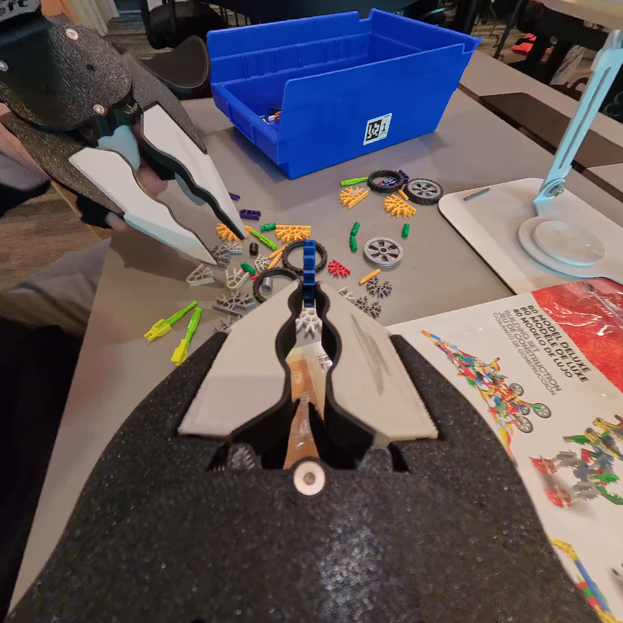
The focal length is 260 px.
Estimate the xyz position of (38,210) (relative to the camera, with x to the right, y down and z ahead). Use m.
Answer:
(-1.540, -0.572, 1.474)

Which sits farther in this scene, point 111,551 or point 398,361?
point 398,361

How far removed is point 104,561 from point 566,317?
0.967ft

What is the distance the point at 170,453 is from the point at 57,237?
1862 mm

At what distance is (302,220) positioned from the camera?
0.962ft

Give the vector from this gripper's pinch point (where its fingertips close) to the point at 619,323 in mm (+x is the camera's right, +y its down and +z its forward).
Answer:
(243, 24, 54)

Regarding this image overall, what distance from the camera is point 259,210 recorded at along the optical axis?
0.29 meters

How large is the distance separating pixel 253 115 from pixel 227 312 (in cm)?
26.3

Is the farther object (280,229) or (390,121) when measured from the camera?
(390,121)

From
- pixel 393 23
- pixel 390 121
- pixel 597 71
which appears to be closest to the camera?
pixel 597 71

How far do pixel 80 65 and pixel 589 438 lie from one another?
1.279ft

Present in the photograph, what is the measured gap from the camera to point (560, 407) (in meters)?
0.18

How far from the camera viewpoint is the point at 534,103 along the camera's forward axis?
1.531ft

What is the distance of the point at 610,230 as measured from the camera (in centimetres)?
27.5

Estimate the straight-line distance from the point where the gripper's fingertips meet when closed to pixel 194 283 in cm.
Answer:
13.9

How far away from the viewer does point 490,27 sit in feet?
7.14

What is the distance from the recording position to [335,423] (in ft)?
0.24

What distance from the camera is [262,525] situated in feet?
0.15

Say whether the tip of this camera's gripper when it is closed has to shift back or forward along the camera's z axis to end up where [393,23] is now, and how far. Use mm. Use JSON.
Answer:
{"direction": "forward", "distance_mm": 247}

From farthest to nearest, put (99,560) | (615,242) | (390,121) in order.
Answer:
1. (390,121)
2. (615,242)
3. (99,560)

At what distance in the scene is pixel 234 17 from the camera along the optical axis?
129.81 inches

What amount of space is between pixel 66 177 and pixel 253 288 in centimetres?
13.7

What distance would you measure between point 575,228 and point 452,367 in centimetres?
22.2

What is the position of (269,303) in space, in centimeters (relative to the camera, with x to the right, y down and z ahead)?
(-1.8, -0.4, 11.2)

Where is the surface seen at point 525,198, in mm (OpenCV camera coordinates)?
(252, -133, 308)

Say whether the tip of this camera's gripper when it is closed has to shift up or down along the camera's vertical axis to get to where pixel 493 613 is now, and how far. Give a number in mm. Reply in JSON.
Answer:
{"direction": "down", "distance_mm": 58}

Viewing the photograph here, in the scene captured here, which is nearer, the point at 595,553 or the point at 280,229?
the point at 595,553
